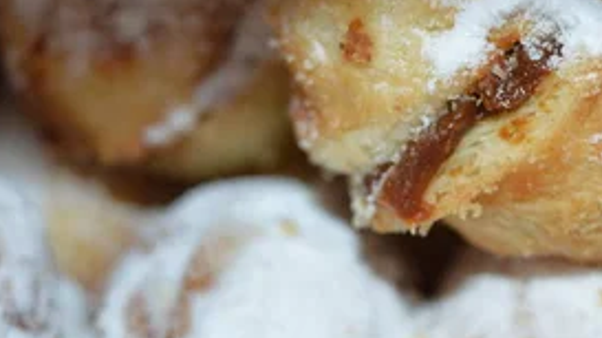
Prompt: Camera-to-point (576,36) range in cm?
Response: 14.5

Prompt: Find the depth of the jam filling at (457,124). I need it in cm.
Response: 14.9

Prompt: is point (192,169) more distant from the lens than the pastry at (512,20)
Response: Yes.

